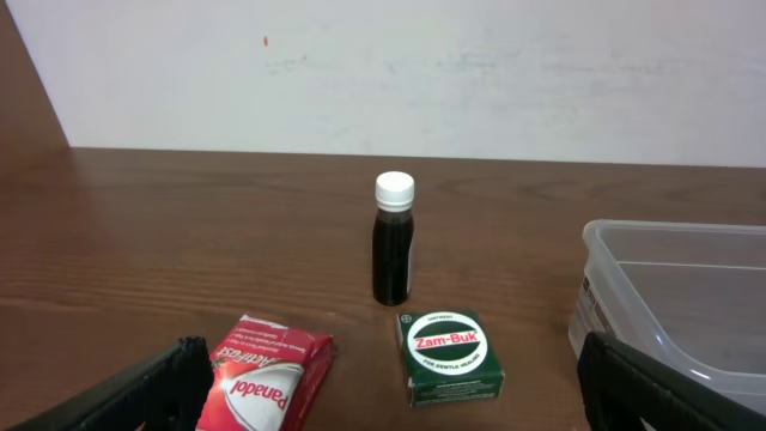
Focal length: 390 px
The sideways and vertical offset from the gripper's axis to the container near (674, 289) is 224 millimetres to the right and 110 millimetres down.
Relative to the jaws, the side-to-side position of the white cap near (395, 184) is 8 millimetres to the right.
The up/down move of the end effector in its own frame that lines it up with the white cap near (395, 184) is 34 millimetres down.
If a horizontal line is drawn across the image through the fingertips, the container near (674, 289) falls above it.
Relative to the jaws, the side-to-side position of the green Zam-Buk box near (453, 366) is 46 millimetres to the right.
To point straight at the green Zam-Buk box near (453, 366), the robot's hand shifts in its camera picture down.
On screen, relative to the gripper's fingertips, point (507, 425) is lower.
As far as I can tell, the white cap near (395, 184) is 290 millimetres from the camera.
